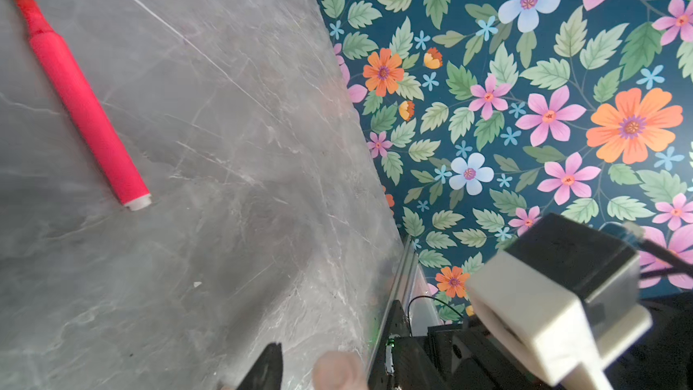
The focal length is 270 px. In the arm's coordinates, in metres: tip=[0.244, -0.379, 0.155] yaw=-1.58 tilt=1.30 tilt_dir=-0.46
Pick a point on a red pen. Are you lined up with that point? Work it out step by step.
Red pen: pixel (49, 47)
Going straight down, the gripper lands at: (342, 359)
Offset right in the picture ≈ -0.106 m
Offset up in the picture ≈ 0.139 m
Picture right, in the arm's axes = (cos(yaw), sin(yaw)) = (cos(-1.58), sin(-1.58)) = (-0.009, -1.000)
Picture up, in the arm's axes = (-sin(yaw), cos(yaw)) = (1.000, -0.009)
Move = offset right * picture right + offset up * picture up = -0.106 * (-0.009, -1.000) + 0.139 * (1.000, -0.009) = (0.140, 0.105) m
Target = tip + move = (0.244, -0.379) + (0.140, 0.105) = (0.384, -0.274) m
Distance to move = sqrt(0.140^2 + 0.105^2) = 0.175 m
Lined up (within 0.02 m)? 0.175 >= 0.02, so no
